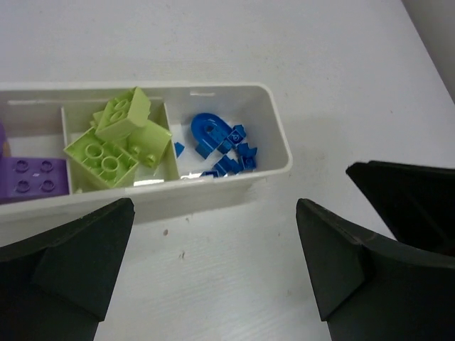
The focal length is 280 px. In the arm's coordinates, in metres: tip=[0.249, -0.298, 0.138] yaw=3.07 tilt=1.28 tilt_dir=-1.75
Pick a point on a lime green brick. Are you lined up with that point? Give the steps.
Lime green brick: pixel (104, 163)
Going straight down, the gripper lands at: (177, 239)
Error right in the image ~ -0.069 m
Error up in the image ~ 0.050 m
Image right, in the arm's axes = (cos(yaw), sin(yaw)) = (cos(3.07), sin(3.07)) = (-0.997, 0.072)
Image up, in the arm's axes = (-sin(yaw), cos(yaw)) = (-0.072, -0.997)
Move = error right * image right + error up * image up = -0.069 * (-0.997, 0.072) + 0.050 * (-0.072, -0.997) = (0.065, -0.055) m
New position = tip + move = (0.249, -0.298) + (0.065, -0.055) = (0.314, -0.353) m
Distance to move = sqrt(0.065**2 + (-0.055)**2) = 0.085 m
Lined up (within 0.02 m)? 0.085 >= 0.02, so no
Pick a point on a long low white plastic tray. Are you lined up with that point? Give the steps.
Long low white plastic tray: pixel (43, 115)
Going straight down, the gripper lands at: (177, 239)
Error right in the image ~ -0.124 m
Error up in the image ~ 0.092 m
Image right, in the arm's axes = (cos(yaw), sin(yaw)) = (cos(3.07), sin(3.07)) = (-0.997, 0.072)
Image up, in the arm's axes = (-sin(yaw), cos(yaw)) = (-0.072, -0.997)
Move = error right * image right + error up * image up = -0.124 * (-0.997, 0.072) + 0.092 * (-0.072, -0.997) = (0.117, -0.101) m
New position = tip + move = (0.249, -0.298) + (0.117, -0.101) = (0.366, -0.399) m
Distance to move = sqrt(0.117**2 + (-0.101)**2) = 0.155 m
Lined up (within 0.02 m)? 0.155 >= 0.02, so no
